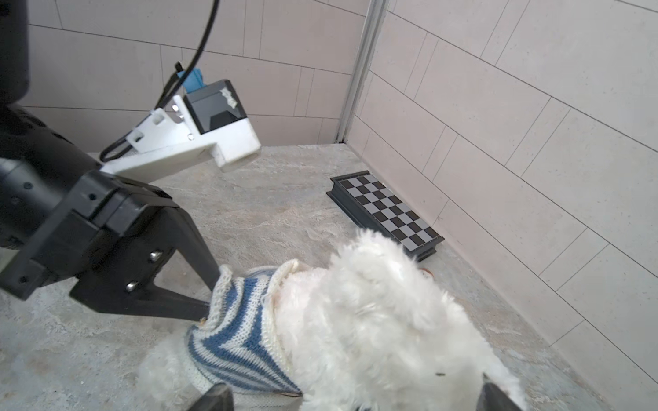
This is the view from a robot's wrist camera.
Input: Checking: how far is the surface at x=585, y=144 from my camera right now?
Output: That's 47.1 cm.
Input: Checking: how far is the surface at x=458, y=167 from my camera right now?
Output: That's 65.9 cm.
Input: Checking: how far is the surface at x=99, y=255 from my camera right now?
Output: That's 16.7 cm.
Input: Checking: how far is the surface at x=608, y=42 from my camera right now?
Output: That's 44.2 cm.
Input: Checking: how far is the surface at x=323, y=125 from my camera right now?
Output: That's 91.9 cm.
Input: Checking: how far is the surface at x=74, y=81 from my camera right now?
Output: That's 58.1 cm.
